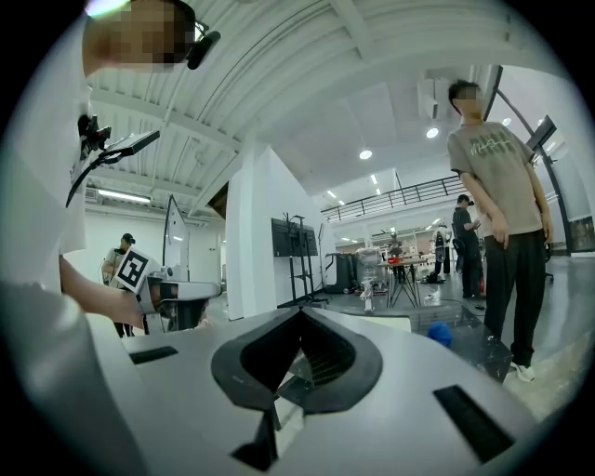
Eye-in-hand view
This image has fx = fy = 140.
Need depth of pixel <373, 274> from the camera. Round it. Tell me briefly.
About 3.1 m from the camera.
Distance of pixel <218, 205> from the lens? Round it. Tell me briefly.
About 3.0 m.
Checking: how far is pixel <403, 125> from my camera right now? Round it. Tell me briefly.
3.8 m.
